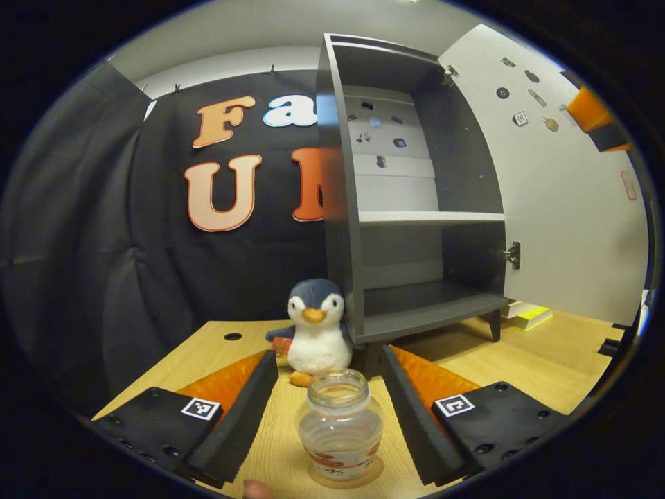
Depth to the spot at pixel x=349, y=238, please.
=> About 31.6cm.
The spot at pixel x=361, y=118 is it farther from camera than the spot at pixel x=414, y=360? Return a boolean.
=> True
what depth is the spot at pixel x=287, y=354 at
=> About 39.9cm.
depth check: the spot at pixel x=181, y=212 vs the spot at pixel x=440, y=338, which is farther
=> The spot at pixel x=181, y=212.
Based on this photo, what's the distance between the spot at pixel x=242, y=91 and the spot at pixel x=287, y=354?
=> About 116.3cm.
